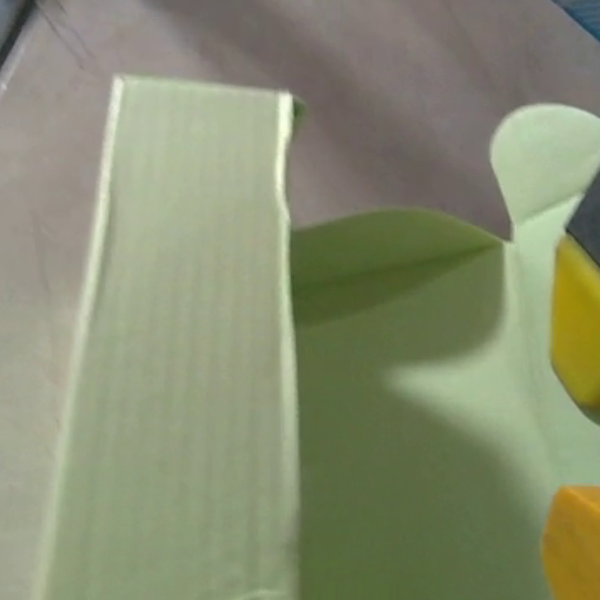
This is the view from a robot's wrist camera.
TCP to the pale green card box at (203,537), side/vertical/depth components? left by 6 millimetres; down by 5 millimetres; forward by 3 millimetres
